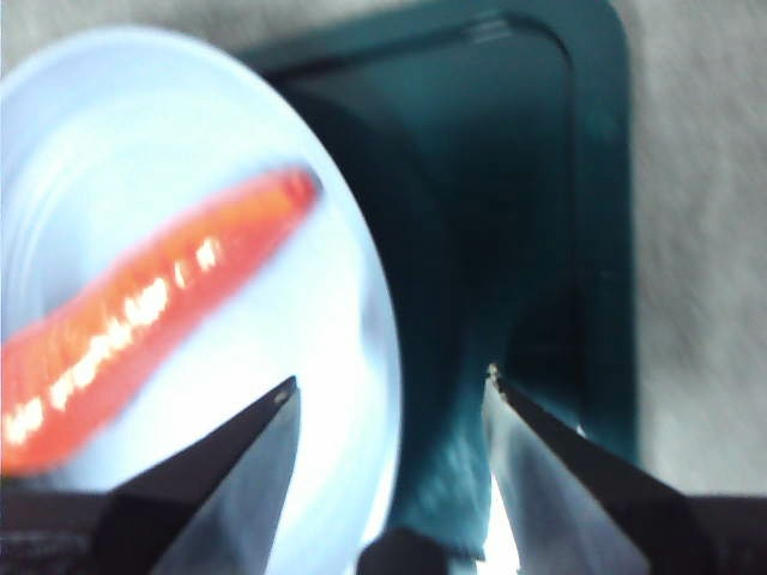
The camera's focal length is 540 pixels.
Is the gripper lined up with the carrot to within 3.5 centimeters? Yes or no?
no
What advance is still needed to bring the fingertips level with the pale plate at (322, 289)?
4.3 centimeters
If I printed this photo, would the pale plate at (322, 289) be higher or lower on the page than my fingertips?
higher
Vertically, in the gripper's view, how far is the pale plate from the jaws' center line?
1.4 centimeters up
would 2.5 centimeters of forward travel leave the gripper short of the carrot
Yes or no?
yes
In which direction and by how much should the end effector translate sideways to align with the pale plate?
2.1 centimeters to the left
